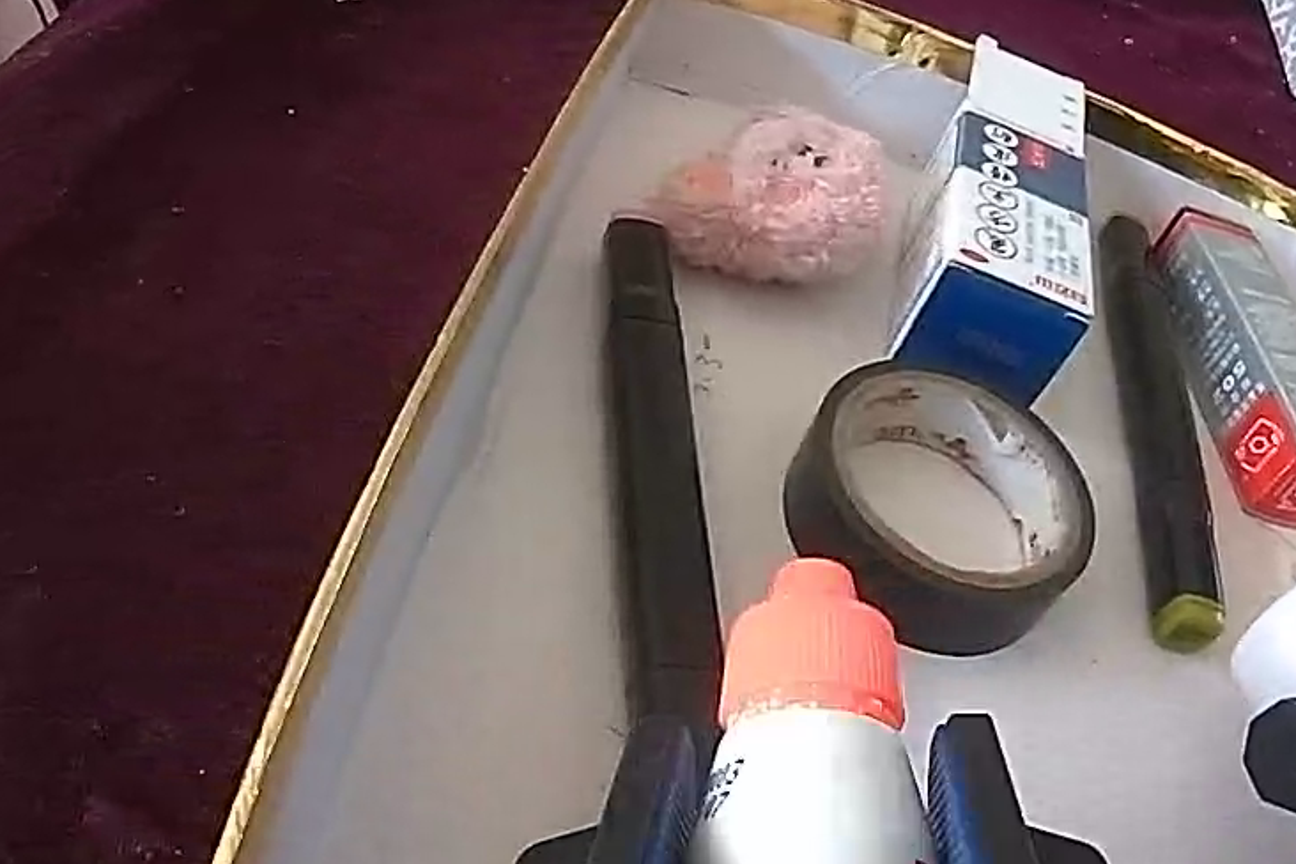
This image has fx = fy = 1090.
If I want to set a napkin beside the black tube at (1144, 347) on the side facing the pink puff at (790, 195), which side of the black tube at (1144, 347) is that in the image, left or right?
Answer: left
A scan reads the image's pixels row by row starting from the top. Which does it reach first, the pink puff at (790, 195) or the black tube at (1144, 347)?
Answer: the pink puff
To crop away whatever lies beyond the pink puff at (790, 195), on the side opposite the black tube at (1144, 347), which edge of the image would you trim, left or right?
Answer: left
